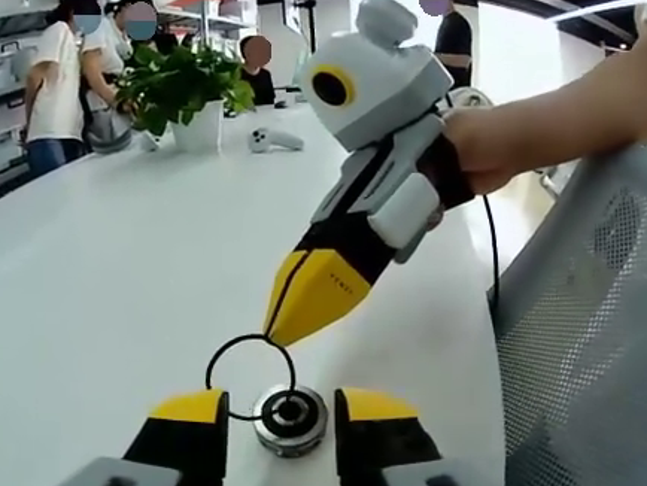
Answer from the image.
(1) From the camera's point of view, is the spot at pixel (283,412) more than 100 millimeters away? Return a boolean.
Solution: true
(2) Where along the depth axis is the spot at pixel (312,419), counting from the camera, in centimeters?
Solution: 14.9 centimeters
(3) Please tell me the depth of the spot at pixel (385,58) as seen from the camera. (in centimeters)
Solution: 14.3 centimeters
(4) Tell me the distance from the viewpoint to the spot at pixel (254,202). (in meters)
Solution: 0.445 meters
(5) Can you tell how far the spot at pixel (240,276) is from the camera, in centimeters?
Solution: 29.0 centimeters
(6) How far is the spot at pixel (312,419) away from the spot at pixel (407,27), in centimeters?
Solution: 22.0 centimeters
